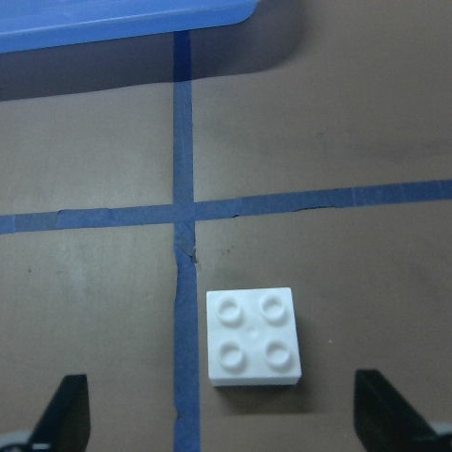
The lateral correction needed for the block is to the right.
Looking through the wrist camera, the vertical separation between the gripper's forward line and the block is 1.8 centimeters up.
